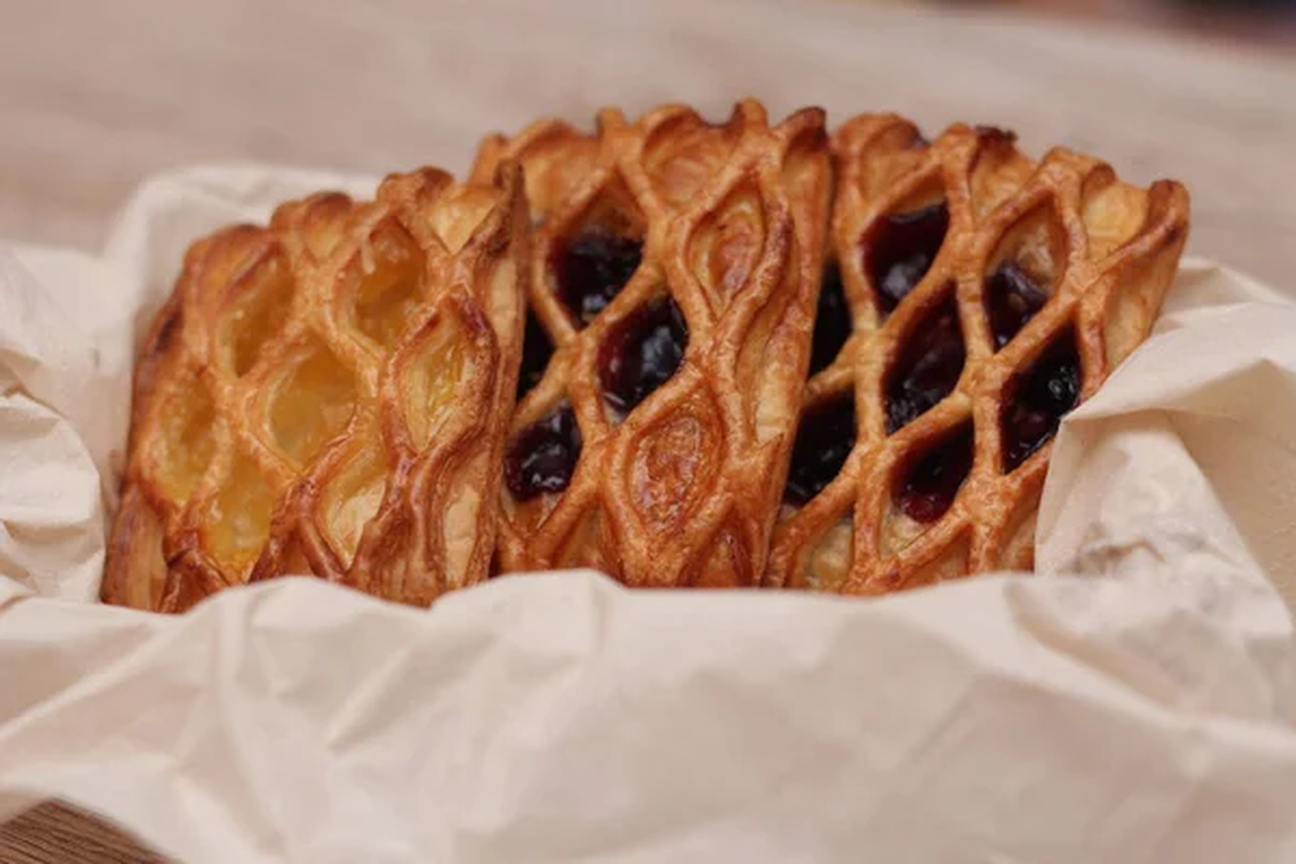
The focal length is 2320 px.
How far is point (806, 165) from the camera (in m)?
0.51
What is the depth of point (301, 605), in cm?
41.5
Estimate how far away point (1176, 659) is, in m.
0.40
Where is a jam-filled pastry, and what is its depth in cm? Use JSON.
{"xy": [664, 340], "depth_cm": 49.9}
